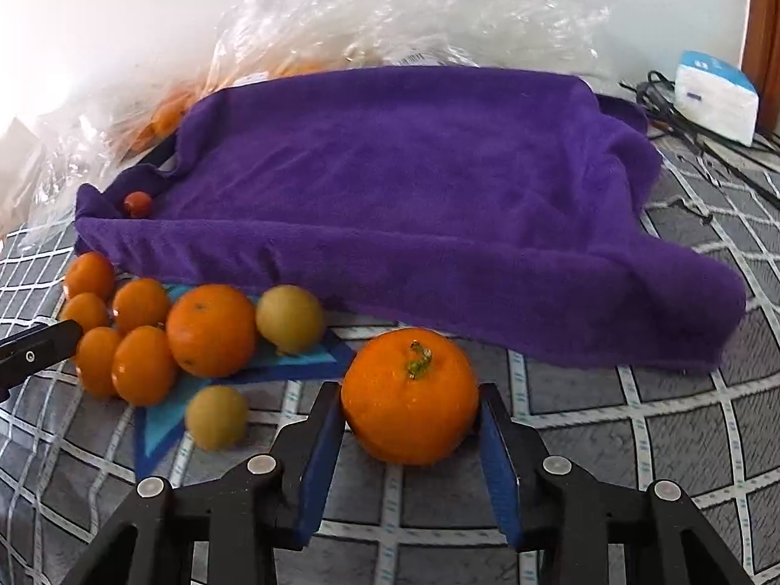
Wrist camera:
- Judging by the image, how wide do you think the orange @ (410, 387) is (meters)?
= 0.038
- Quick one: depth of the purple cloth @ (471, 203) (meters)?
= 0.189
